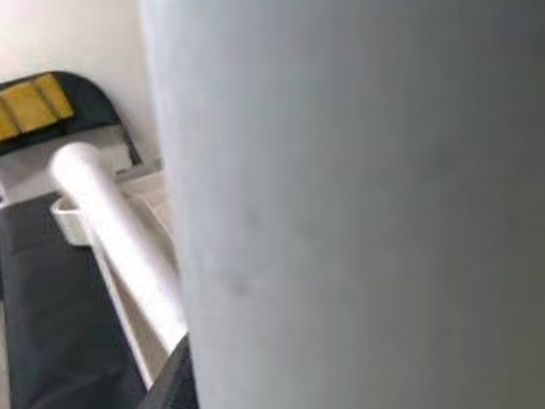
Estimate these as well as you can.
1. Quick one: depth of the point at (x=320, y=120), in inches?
Roughly 1.7 in.
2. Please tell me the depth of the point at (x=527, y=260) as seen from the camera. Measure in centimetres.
Around 4.4 cm.
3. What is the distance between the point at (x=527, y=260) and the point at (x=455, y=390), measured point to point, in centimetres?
I get 1.4 cm.
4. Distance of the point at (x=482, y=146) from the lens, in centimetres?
About 4.2 cm from the camera.
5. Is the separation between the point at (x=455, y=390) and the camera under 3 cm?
no
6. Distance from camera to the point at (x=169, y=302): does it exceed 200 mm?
yes
